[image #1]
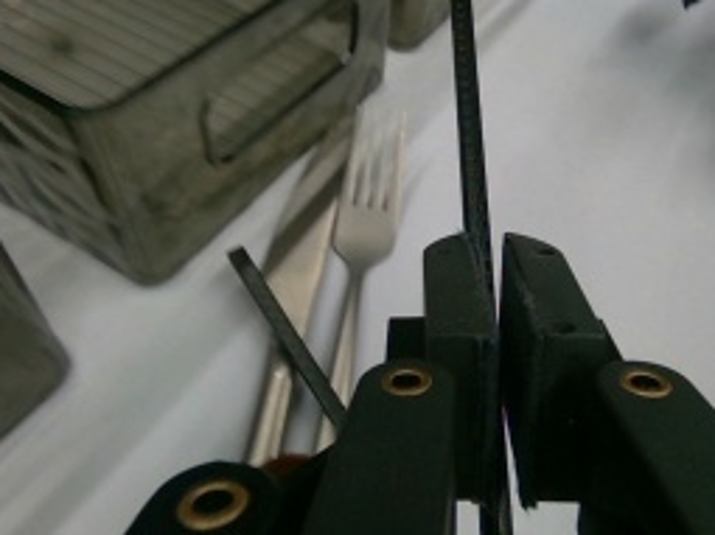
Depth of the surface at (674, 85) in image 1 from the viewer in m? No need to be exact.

0.30 meters.

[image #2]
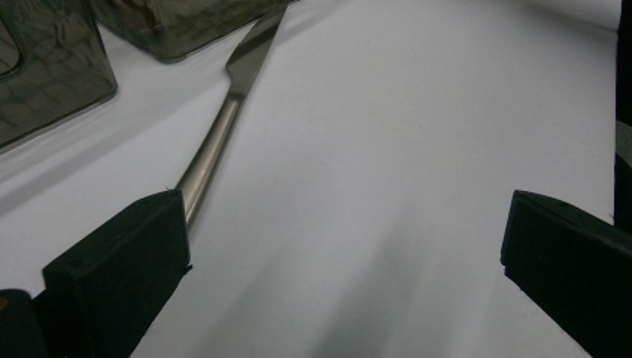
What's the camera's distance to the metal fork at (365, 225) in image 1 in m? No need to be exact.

0.24 meters.

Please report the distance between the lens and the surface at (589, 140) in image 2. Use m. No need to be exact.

0.23 meters.

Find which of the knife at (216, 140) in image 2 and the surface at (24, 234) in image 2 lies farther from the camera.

The knife at (216, 140) in image 2.

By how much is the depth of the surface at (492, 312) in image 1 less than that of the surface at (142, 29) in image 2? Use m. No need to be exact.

0.10 meters.

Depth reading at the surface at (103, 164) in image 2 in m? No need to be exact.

0.15 meters.

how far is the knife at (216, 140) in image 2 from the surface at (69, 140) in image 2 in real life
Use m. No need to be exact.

0.07 meters.

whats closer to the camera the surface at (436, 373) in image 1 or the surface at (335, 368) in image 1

The surface at (436, 373) in image 1.

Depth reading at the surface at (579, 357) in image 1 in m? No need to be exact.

0.07 meters.

